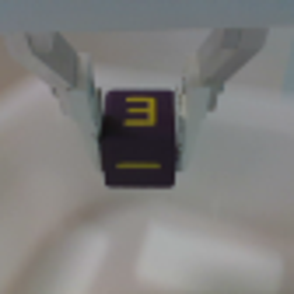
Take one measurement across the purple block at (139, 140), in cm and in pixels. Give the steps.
Actual span ≈ 3.2 cm
Edge pixels: (103, 140), (173, 140)
Apparent span = 173 − 103 = 70 px
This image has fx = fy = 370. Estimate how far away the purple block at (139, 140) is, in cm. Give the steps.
Depth = focal length × actual span / apparent span = 370 × 3.2 / 70 = 16.9 cm
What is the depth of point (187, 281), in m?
0.239
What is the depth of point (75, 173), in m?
0.252
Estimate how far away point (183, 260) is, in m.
0.246
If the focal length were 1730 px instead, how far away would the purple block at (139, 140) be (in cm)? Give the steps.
Depth = focal length × actual span / apparent span = 1730 × 3.2 / 70 = 79.1 cm
